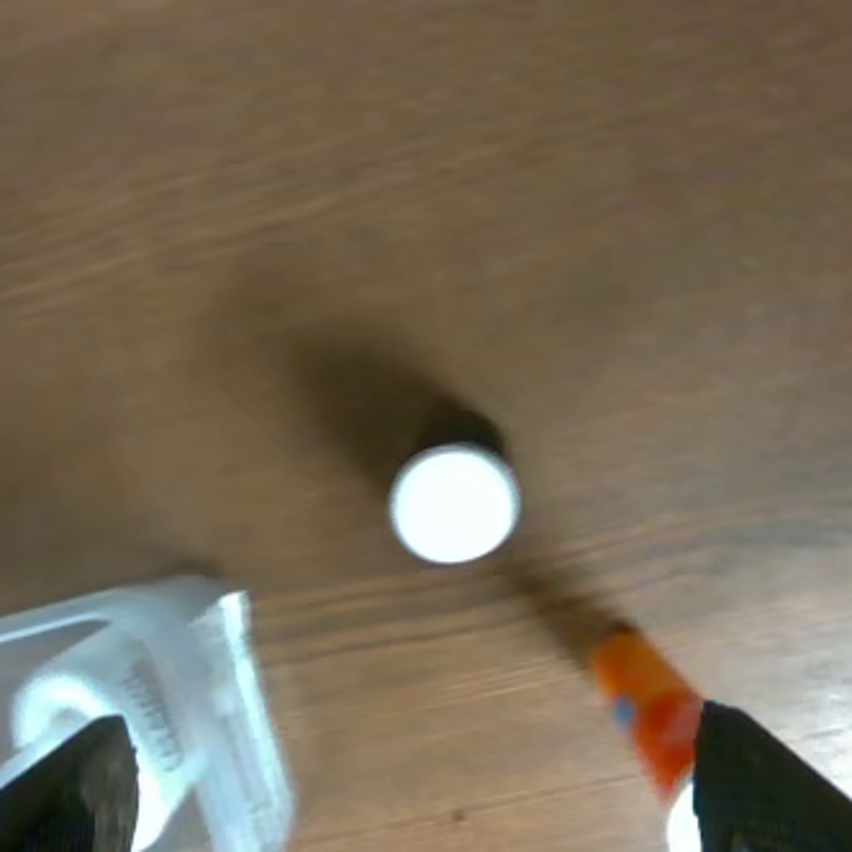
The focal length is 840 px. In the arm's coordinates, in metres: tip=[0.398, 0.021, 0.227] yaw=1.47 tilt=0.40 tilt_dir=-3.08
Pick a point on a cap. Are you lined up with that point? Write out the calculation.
Cap: pixel (455, 504)
Where the gripper would land: (427, 530)
Error right in the image: about 0.009 m
Error up in the image: about 0.020 m
Image right, in the arm's axes = (cos(yaw), sin(yaw)) = (cos(1.47), sin(1.47)) = (0.101, 0.995)
Image up, in the arm's axes = (-sin(yaw), cos(yaw)) = (-0.995, 0.101)
Move = error right * image right + error up * image up = 0.009 * (0.101, 0.995) + 0.020 * (-0.995, 0.101) = (-0.019, 0.011) m
Goal = tip + move = (0.398, 0.021) + (-0.019, 0.011) = (0.379, 0.032) m
Length of the move = sqrt((-0.019)^2 + 0.011^2) = 0.022 m
Lined up (within 0.02 m)? 0.022 >= 0.02, so no
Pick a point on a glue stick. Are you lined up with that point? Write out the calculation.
Glue stick: pixel (645, 707)
Where the gripper would land: (427, 530)
Error right in the image: about 0.069 m
Error up in the image: about -0.045 m
Image right, in the arm's axes = (cos(yaw), sin(yaw)) = (cos(1.47), sin(1.47)) = (0.101, 0.995)
Image up, in the arm's axes = (-sin(yaw), cos(yaw)) = (-0.995, 0.101)
Move = error right * image right + error up * image up = 0.069 * (0.101, 0.995) + (-0.045) * (-0.995, 0.101) = (0.052, 0.064) m
Goal = tip + move = (0.398, 0.021) + (0.052, 0.064) = (0.450, 0.085) m
Length of the move = sqrt(0.052^2 + 0.064^2) = 0.082 m
Lined up (within 0.02 m)? 0.082 >= 0.02, so no
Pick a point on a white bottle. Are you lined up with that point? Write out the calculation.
White bottle: pixel (157, 737)
Where the gripper would land: (427, 530)
Error right in the image: about -0.077 m
Error up in the image: about -0.052 m
Image right, in the arm's axes = (cos(yaw), sin(yaw)) = (cos(1.47), sin(1.47)) = (0.101, 0.995)
Image up, in the arm's axes = (-sin(yaw), cos(yaw)) = (-0.995, 0.101)
Move = error right * image right + error up * image up = -0.077 * (0.101, 0.995) + (-0.052) * (-0.995, 0.101) = (0.044, -0.082) m
Goal = tip + move = (0.398, 0.021) + (0.044, -0.082) = (0.442, -0.061) m
Length of the move = sqrt(0.044^2 + (-0.082)^2) = 0.093 m
Lined up (within 0.02 m)? 0.093 >= 0.02, so no
